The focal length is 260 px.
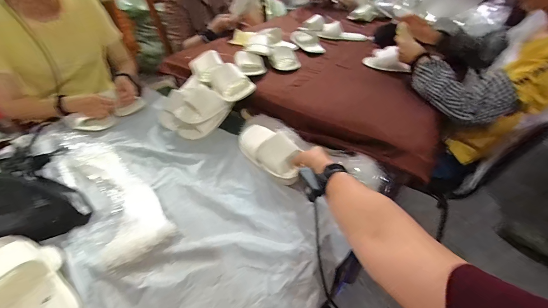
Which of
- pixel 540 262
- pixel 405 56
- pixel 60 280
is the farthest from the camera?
pixel 540 262

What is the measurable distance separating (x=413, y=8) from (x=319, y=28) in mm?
625

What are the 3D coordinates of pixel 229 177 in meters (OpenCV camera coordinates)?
(-0.113, 0.061, 0.661)

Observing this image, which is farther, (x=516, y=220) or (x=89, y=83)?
(x=516, y=220)

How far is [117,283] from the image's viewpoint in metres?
0.47

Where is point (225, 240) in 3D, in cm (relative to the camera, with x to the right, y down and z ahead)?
(-10.1, 17.9, 53.4)

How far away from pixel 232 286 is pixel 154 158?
0.42 metres

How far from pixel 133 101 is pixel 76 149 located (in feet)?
0.97

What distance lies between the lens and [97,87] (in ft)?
3.52

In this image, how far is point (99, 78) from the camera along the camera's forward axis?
3.491 ft

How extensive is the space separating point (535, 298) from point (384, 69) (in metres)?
0.84

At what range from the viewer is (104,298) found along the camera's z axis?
0.45m

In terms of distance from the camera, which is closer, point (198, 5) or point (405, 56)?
point (405, 56)

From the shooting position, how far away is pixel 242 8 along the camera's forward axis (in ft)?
4.12

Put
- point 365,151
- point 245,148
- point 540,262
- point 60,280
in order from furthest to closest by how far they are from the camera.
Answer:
point 540,262 → point 245,148 → point 365,151 → point 60,280

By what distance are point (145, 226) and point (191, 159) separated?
230 millimetres

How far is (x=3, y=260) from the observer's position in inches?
17.93

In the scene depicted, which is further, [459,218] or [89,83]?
[459,218]

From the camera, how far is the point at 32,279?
0.45 m

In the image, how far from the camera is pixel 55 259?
483mm

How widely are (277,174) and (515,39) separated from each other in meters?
0.87

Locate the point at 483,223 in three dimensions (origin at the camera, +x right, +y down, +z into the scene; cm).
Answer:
(105.1, 35.0, 129.7)

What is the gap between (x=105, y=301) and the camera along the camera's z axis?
1.461 feet
